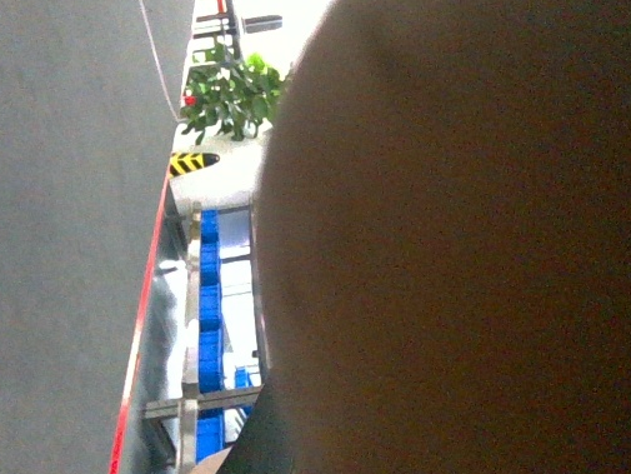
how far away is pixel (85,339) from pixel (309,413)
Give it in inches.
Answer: 20.0 in or so.
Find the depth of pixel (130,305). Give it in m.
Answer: Approximately 0.667 m.
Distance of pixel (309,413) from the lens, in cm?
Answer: About 6.3 cm from the camera.
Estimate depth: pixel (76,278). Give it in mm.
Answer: The depth is 509 mm.
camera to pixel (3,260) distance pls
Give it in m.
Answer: Approximately 0.378 m.
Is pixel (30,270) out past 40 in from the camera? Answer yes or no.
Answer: No.
